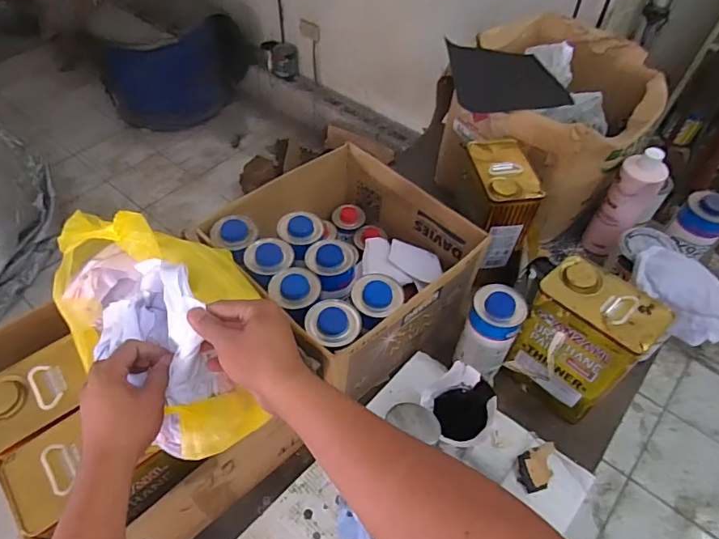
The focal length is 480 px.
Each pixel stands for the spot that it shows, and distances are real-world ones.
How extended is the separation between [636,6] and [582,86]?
1.593 feet

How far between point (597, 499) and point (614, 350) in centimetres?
101.1

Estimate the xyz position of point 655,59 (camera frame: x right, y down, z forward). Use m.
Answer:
(1.082, -0.767, 1.879)

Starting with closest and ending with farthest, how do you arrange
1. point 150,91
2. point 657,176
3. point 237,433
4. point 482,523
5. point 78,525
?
1. point 482,523
2. point 78,525
3. point 237,433
4. point 657,176
5. point 150,91

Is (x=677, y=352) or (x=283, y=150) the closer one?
(x=677, y=352)

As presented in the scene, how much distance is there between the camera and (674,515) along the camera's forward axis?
4.619 feet

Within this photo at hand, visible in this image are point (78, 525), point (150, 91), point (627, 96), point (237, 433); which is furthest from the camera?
point (150, 91)

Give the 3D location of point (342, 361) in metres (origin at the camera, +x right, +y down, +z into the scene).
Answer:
(-0.026, 0.133, 0.682)

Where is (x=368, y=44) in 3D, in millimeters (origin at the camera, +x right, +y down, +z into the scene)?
(34, -952, 2107)

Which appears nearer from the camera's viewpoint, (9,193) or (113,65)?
(9,193)

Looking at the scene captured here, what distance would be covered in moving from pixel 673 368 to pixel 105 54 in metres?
2.601

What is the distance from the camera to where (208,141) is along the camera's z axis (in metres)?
2.446

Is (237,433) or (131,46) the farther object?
(131,46)

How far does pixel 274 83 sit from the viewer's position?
2.466 metres

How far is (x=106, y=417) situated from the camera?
410mm

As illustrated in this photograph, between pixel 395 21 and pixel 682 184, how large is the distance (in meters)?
1.188

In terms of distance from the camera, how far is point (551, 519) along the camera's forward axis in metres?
0.740

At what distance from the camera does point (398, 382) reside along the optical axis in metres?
0.864

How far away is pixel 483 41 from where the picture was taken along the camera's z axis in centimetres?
113.8

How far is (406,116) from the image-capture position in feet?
6.901

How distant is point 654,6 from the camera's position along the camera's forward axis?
1.400 metres

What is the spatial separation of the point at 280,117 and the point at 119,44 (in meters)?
0.802

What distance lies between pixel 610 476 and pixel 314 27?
213.6cm
